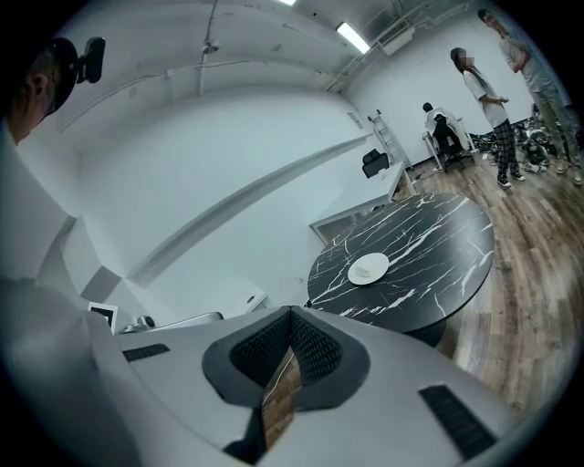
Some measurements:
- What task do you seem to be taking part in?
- It looks like the gripper is being brought toward the plate on the round table, perhaps to pick up what is on it.
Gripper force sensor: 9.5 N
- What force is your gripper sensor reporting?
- The gripper force sensor reports 9.5 N.
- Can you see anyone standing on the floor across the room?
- Yes, two people.
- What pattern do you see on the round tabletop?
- It is black with white, marble-like veins.
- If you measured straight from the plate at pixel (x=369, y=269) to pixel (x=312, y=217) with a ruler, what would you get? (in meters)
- 1.34 m.
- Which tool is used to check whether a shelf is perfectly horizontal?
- A spirit level.
